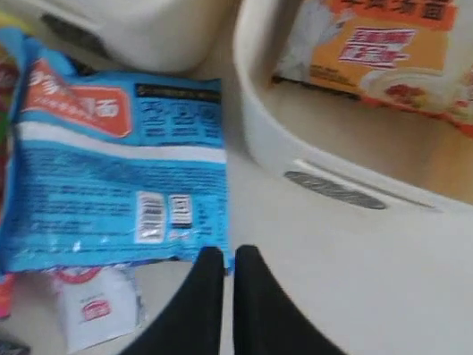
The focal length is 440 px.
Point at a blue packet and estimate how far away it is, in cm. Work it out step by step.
Location: (116, 180)
Edges: (12, 150), (222, 146)
Span in pixels = sqrt((222 - 12)^2 + (150 - 146)^2) = 210 px
Actual span ≈ 12.8 cm
Depth = focal length * actual span / span in pixels = 440 * 12.8 / 210 = 26.8 cm
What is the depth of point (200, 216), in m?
0.276
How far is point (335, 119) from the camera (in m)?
0.353
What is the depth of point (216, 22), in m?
0.318
